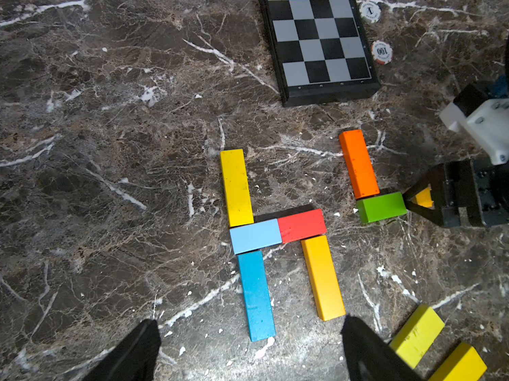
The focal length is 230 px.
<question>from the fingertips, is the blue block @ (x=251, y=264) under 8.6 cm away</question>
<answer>No</answer>
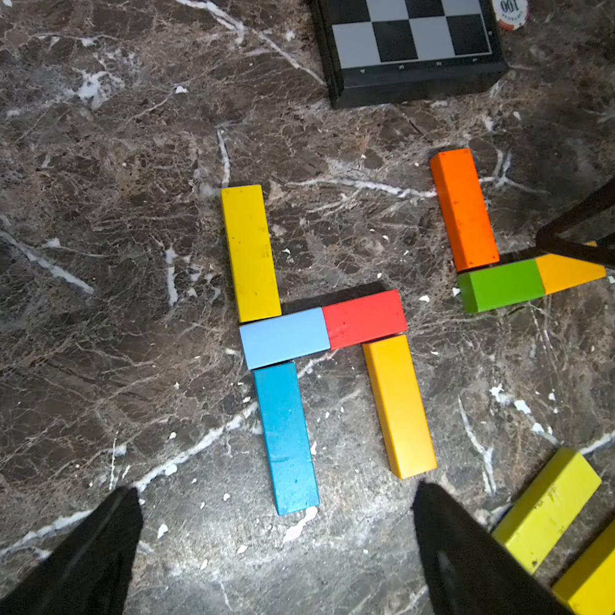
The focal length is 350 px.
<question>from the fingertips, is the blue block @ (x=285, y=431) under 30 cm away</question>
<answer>Yes</answer>
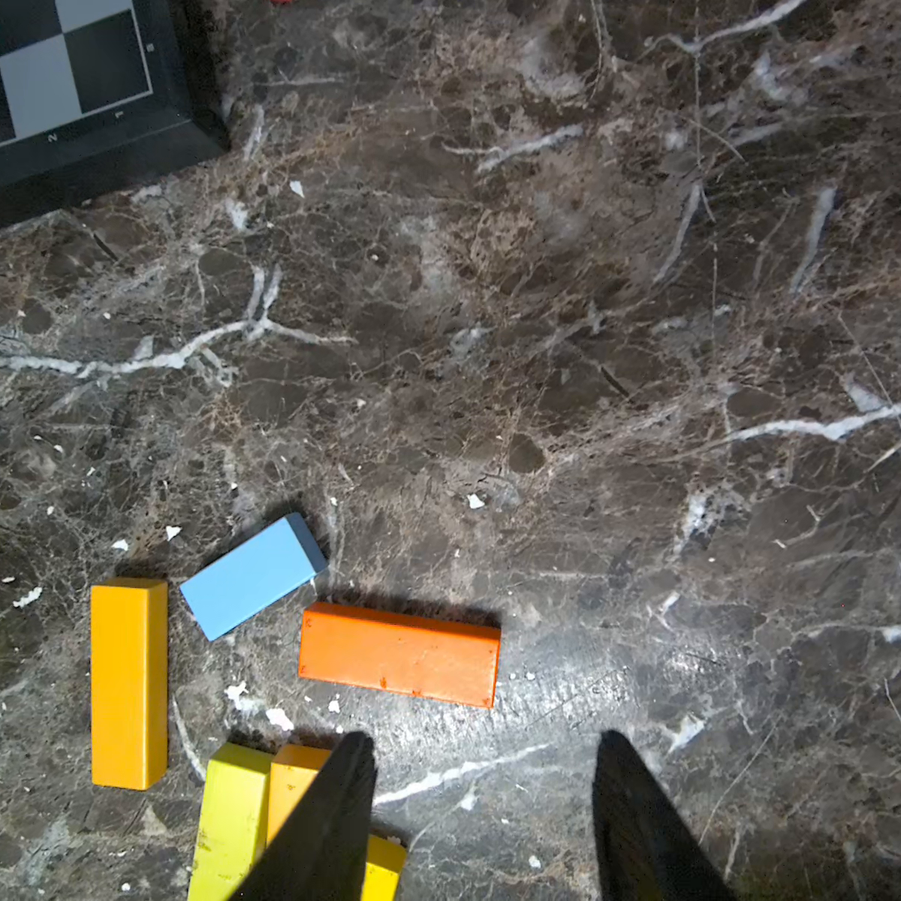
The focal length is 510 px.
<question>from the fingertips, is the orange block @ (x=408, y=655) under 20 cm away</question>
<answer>Yes</answer>
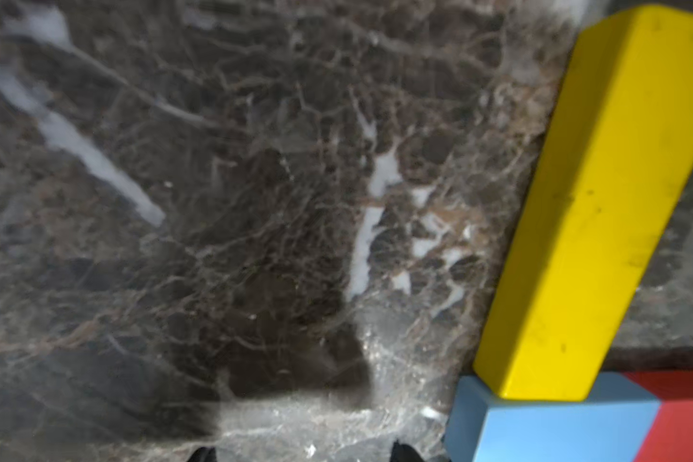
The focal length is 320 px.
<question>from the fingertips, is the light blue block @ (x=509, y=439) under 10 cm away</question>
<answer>Yes</answer>
